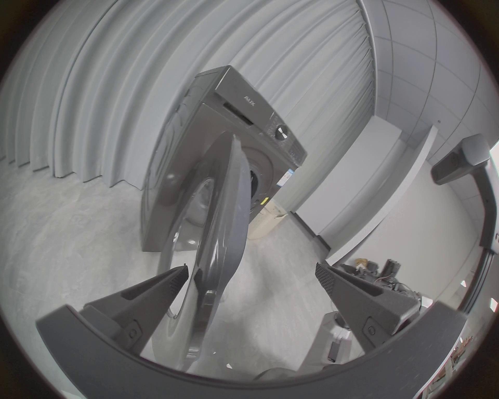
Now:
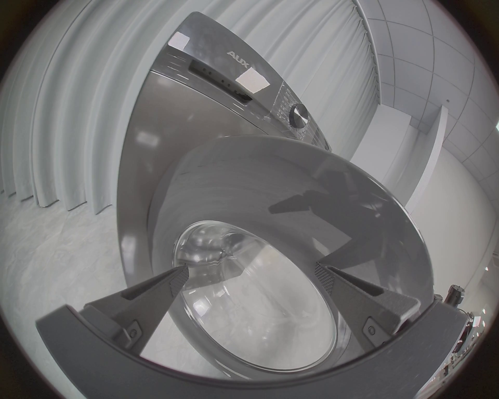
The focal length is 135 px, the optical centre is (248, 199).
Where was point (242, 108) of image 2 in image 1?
[247, 128]
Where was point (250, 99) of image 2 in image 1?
[252, 123]
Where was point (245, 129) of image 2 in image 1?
[247, 139]
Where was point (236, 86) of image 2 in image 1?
[246, 117]
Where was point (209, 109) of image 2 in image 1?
[230, 128]
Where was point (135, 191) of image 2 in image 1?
[181, 168]
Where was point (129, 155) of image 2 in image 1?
[183, 147]
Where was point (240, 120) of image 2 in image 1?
[245, 135]
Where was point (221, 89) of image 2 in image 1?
[237, 117]
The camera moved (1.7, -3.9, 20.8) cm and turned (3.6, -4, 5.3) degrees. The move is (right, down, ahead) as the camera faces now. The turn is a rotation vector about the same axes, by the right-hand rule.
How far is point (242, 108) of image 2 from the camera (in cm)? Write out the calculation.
In image 1: (247, 128)
Lens distortion: too large to triangulate
Depth by eye ≈ 21.9 cm
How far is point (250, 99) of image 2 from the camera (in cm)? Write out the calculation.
In image 1: (252, 123)
Lens distortion: too large to triangulate
Depth by eye ≈ 21.2 cm
